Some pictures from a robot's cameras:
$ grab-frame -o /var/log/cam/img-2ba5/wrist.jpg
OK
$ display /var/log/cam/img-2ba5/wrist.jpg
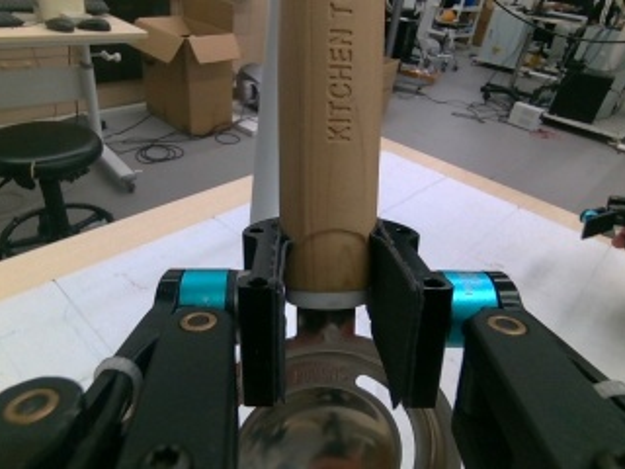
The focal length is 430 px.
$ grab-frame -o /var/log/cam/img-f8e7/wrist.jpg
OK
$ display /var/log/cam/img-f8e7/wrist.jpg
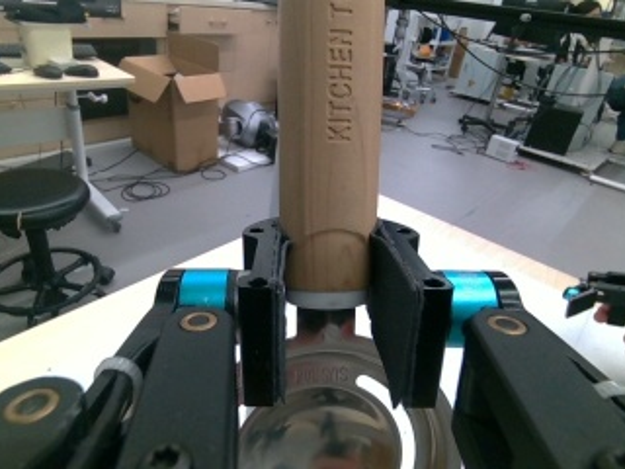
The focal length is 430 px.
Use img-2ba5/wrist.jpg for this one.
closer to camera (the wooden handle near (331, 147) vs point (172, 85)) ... the wooden handle near (331, 147)
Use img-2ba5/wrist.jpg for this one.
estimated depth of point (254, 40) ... 2.85 metres
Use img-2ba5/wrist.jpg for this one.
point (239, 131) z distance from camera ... 2.49 metres
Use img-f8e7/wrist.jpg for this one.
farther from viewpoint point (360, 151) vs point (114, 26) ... point (114, 26)
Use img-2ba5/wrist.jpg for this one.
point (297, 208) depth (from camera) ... 0.10 metres
